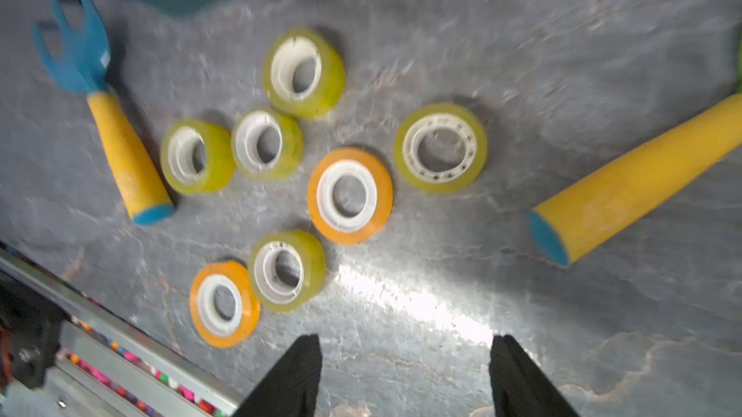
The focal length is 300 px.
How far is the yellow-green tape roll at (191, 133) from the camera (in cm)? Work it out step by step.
Physical size ≈ 4.7 cm
Edge pixels: (192, 119), (201, 192)
Size in the image = sqrt((201 - 192)^2 + (192 - 119)^2) = 74 px
Depth = focal length * physical size / size in the image = 300 * 4.7 / 74 = 19.1 cm
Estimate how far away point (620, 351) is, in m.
0.148
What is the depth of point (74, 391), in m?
0.257
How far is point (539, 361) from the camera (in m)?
0.158
